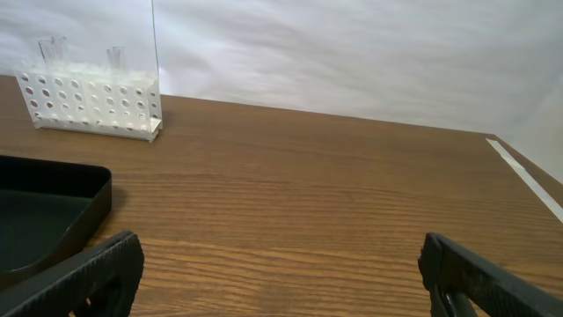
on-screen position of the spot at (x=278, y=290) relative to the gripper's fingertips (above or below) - Below
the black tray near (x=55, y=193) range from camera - 32.6cm
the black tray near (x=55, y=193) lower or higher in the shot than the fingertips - Higher
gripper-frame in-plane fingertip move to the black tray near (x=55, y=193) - Left by 25.9cm and down by 11.3cm
